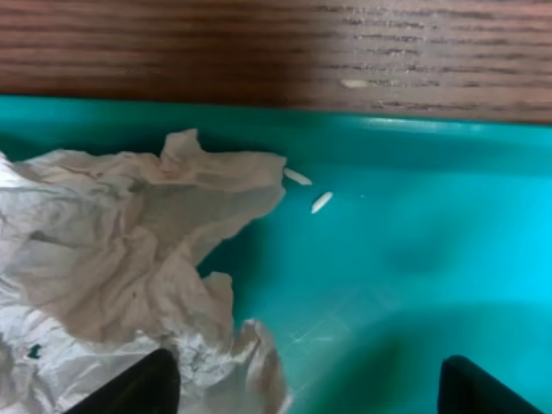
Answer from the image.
**Question:** Is the teal tray at (x=516, y=246) on the left or right of the gripper as seen in the photo?
**Answer:** right

**Question:** How much further along its pointing direction must the tool tip go to reach the level of the teal tray at (x=516, y=246) in meters? A rough figure will do.
**Answer:** 0.03

